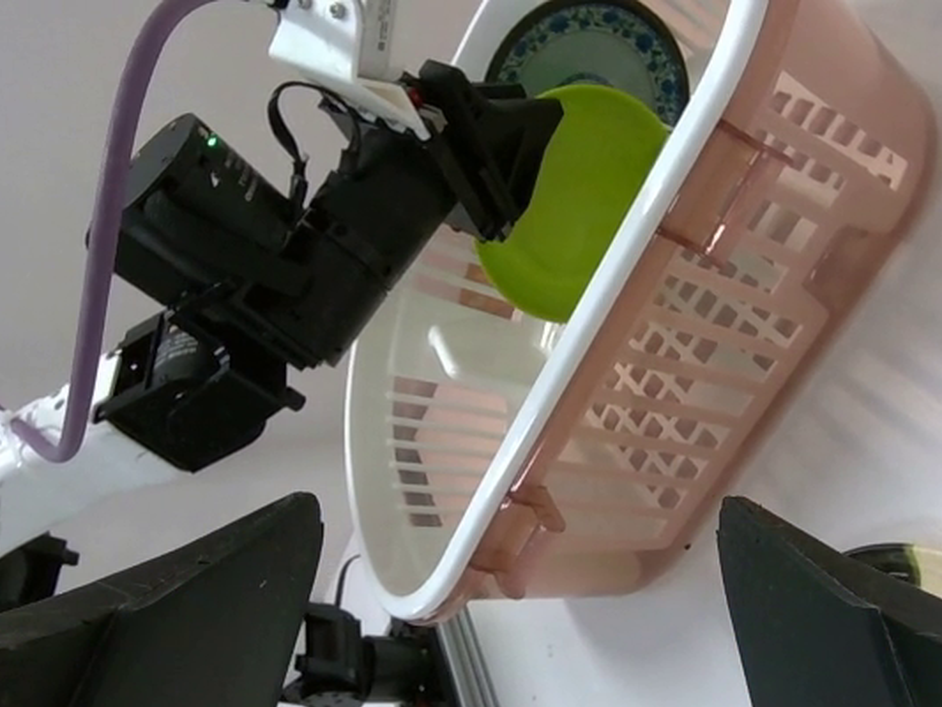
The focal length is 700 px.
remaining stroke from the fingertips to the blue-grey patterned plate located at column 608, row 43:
41.2 centimeters
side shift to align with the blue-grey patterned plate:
right by 4.7 centimeters
